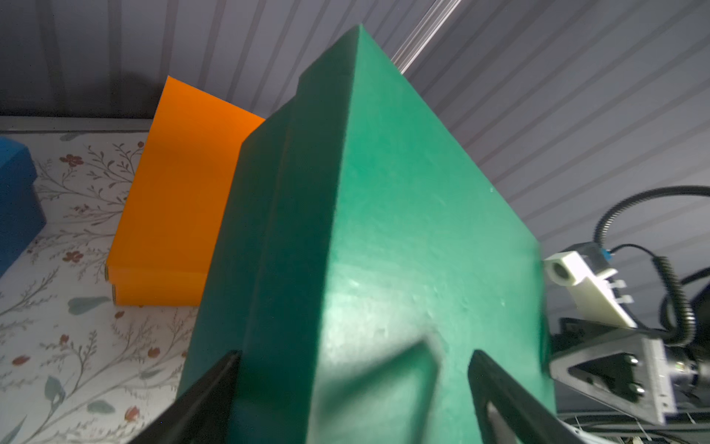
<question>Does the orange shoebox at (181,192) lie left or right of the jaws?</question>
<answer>left</answer>
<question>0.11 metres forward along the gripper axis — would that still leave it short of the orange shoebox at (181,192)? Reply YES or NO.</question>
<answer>YES</answer>
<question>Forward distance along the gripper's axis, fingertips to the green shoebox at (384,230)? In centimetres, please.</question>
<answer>around 1.8 centimetres</answer>
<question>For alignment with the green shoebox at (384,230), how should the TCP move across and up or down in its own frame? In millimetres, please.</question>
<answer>right: 11 millimetres, then up: 44 millimetres</answer>
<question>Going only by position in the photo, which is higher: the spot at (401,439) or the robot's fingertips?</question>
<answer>the robot's fingertips</answer>
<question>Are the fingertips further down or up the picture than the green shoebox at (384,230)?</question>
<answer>down</answer>
